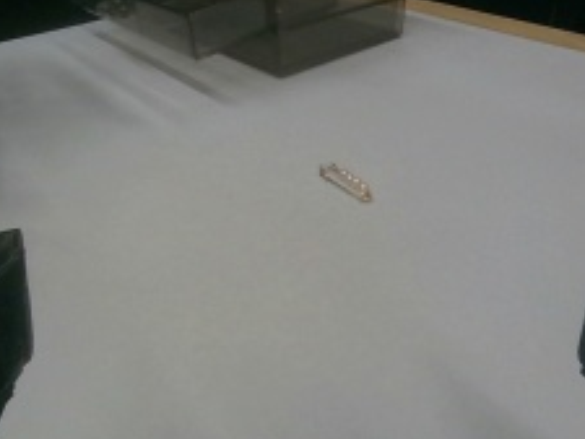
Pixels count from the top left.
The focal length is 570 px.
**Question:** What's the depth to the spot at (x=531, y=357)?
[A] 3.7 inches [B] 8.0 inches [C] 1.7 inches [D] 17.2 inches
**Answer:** B

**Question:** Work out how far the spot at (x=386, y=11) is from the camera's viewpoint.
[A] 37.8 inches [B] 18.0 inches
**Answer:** B

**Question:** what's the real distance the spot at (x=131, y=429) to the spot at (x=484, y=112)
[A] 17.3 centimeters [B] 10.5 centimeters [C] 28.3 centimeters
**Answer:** C

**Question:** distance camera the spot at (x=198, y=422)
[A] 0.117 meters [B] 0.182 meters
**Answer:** B

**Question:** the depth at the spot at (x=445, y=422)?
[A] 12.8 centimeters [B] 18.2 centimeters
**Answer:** B

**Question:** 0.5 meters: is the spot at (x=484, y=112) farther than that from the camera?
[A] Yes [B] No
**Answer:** B

